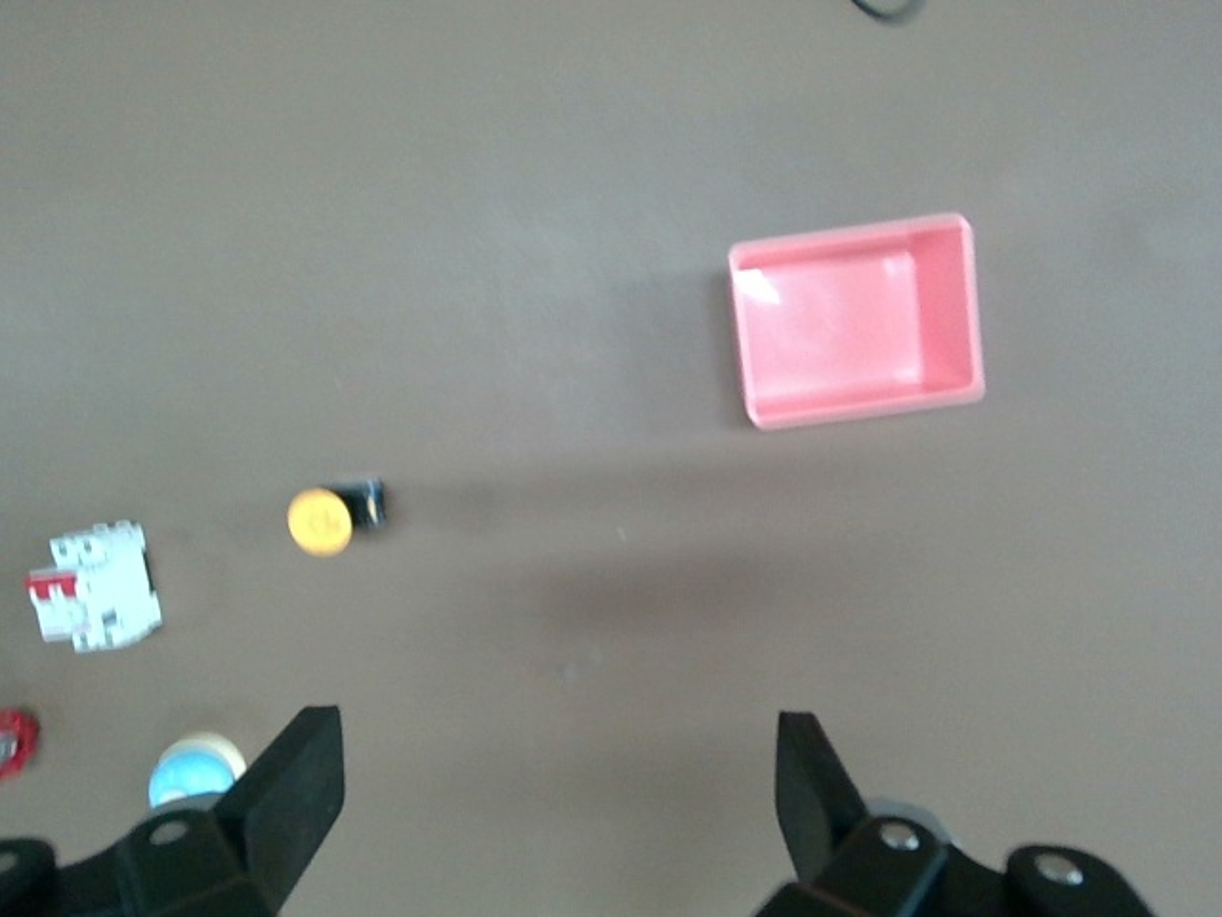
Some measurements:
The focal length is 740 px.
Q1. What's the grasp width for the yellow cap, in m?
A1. A grasp on the yellow cap requires a jaw opening of about 0.04 m.

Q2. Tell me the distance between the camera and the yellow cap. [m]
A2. The yellow cap sits 0.46 m from the camera.

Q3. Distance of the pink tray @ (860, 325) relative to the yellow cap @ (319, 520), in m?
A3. The segment joining the yellow cap @ (319, 520) and the pink tray @ (860, 325) has a length of 0.38 m.

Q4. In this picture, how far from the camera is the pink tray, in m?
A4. From where the picture was taken, the pink tray is about 0.51 m away.

